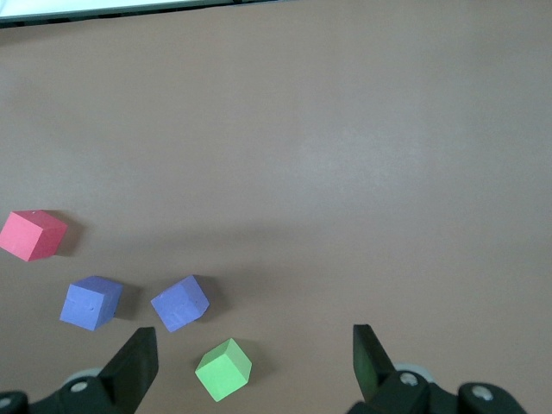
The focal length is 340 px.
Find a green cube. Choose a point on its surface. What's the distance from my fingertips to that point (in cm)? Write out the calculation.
Where the fingertips would meet: pixel (256, 329), depth ≈ 16.4 cm
Green cube: pixel (224, 369), depth ≈ 51.3 cm
Ahead = object depth − fingertip depth = 51.3 − 16.4 = 34.9 cm
Right of the fingertips ≈ -7.2 cm
Down from the fingertips ≈ 19.0 cm
Distance = √(ahead² + right² + down²) = √(34.9² + (-7.2)² + 19.0²) = 40.4 cm
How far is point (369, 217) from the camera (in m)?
0.55
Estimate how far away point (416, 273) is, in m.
0.55
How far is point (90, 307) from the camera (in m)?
0.52
